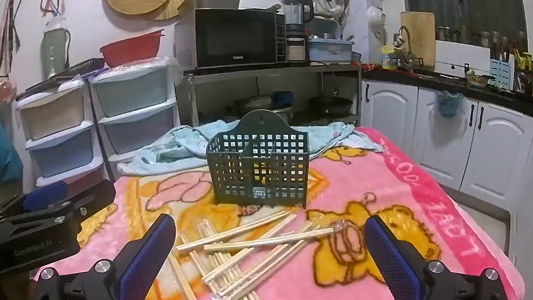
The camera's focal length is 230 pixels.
Before I do anything, I need to know how wide the basket at (x=258, y=161) is.
=> 174 millimetres
Compare the basket at (x=258, y=161) with the light blue cloth at (x=181, y=149): which one is closer to the camera?
=> the basket
Camera distance of the black microwave?
=> 837 millimetres
